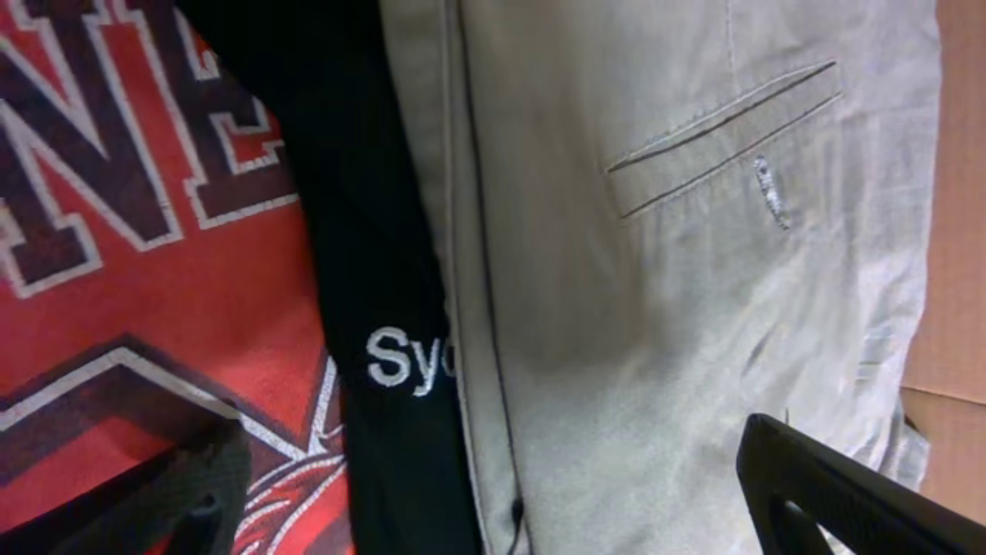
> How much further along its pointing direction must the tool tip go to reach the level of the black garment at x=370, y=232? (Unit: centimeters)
roughly 1.4 centimeters
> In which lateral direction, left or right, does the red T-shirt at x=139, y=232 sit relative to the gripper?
left
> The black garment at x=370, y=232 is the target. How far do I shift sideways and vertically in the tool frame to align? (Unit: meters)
left 0.021 meters, up 0.040 meters
